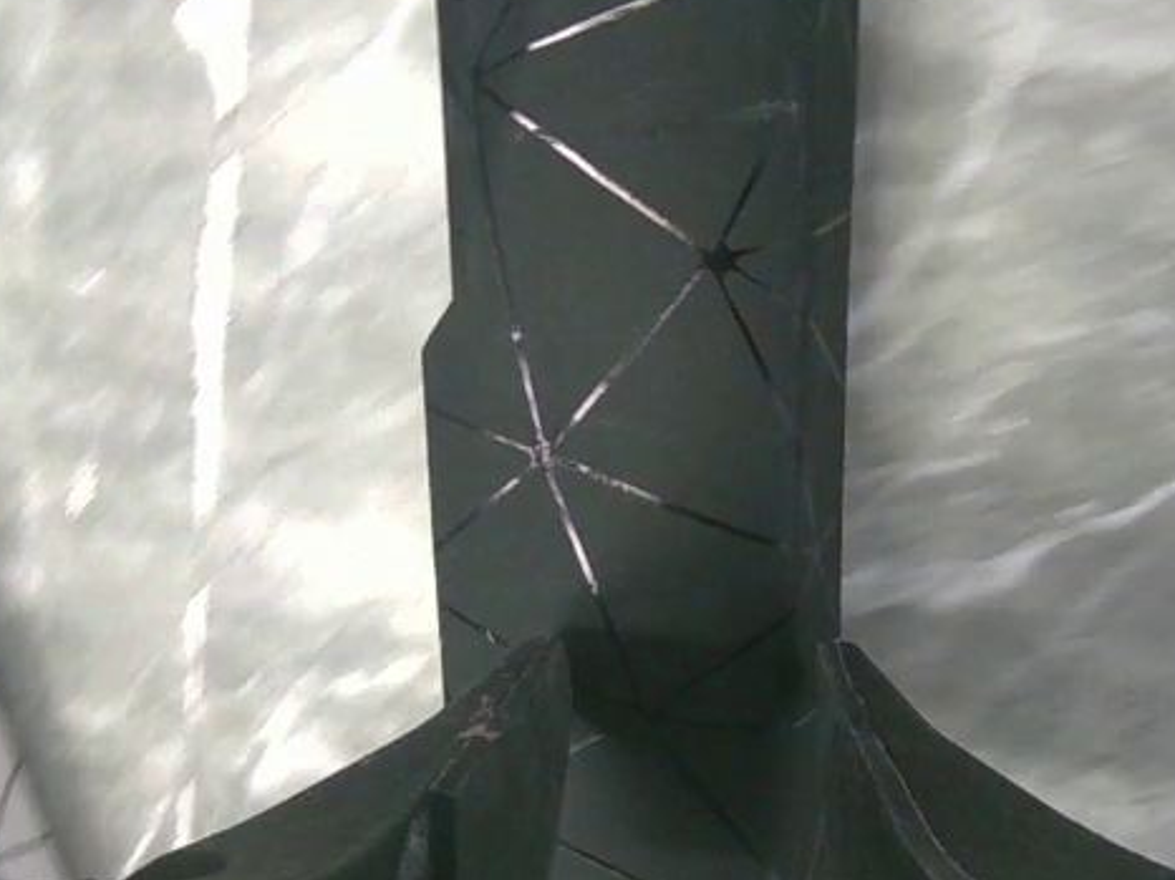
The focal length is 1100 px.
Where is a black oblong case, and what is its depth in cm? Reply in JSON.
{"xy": [639, 225], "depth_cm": 13.8}
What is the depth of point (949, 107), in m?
0.156
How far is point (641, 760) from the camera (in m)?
0.155
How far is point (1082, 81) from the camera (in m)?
0.151
